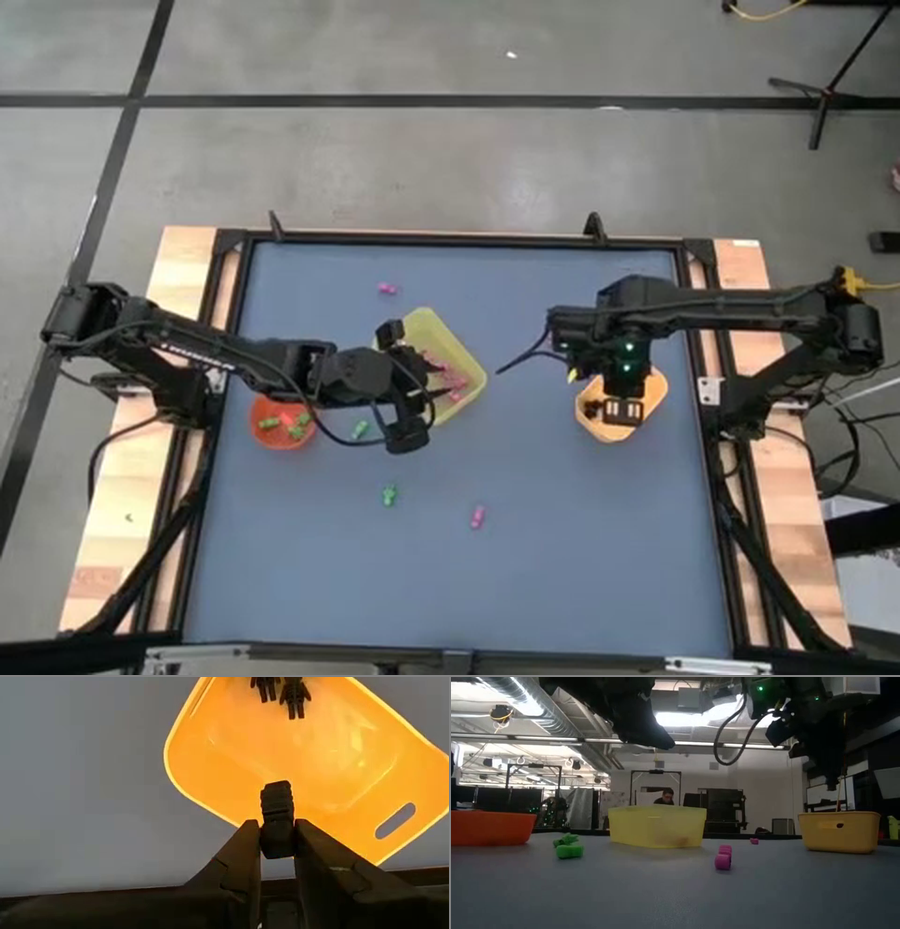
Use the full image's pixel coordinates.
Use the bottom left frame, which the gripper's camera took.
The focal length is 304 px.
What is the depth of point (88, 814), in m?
0.275
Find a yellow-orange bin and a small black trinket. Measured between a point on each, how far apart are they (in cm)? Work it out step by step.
Yellow-orange bin: pixel (322, 743), depth ≈ 21.5 cm
Small black trinket: pixel (276, 811), depth ≈ 10.9 cm
Gap across the image ≈ 5.9 cm
Depth gap = 21.5 - 10.9 = 10.6 cm
Total distance = sqrt(gap across the image^2 + depth gap^2) = sqrt(5.9^2 + 10.6^2) = 12.1 cm
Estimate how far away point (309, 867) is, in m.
0.087
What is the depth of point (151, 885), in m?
0.321
